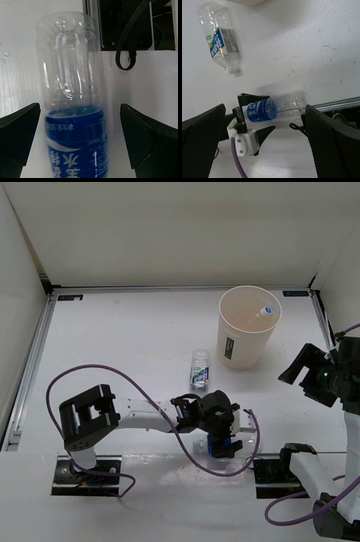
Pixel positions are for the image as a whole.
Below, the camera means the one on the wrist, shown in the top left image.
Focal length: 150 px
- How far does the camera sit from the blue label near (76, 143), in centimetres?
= 12.5
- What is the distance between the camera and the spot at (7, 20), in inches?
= 6.9
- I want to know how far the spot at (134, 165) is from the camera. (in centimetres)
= 10.7
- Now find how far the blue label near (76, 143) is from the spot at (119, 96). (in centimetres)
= 9.7
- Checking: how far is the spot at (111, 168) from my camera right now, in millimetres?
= 195
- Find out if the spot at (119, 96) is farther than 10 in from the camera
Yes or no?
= No.
